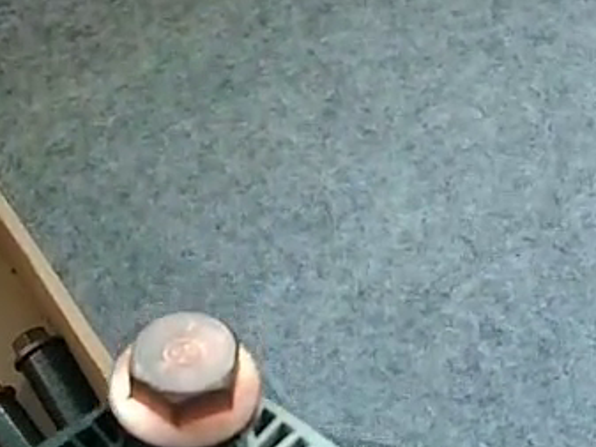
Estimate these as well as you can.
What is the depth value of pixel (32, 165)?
The camera sees pixel (32, 165) at a depth of 0.314 m.
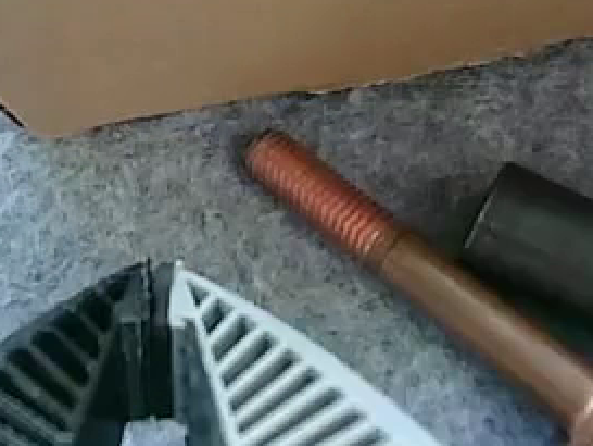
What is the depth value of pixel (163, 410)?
The camera sees pixel (163, 410) at a depth of 0.118 m.
